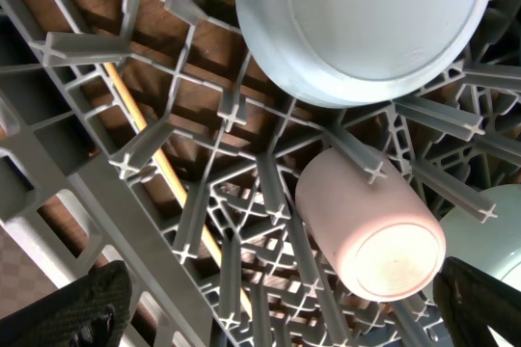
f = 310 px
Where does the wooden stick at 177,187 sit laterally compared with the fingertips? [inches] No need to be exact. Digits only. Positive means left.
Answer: +3
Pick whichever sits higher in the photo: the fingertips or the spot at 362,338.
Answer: the fingertips
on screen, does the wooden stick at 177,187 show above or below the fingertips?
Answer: above
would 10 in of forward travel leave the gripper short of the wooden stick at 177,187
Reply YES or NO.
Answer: NO
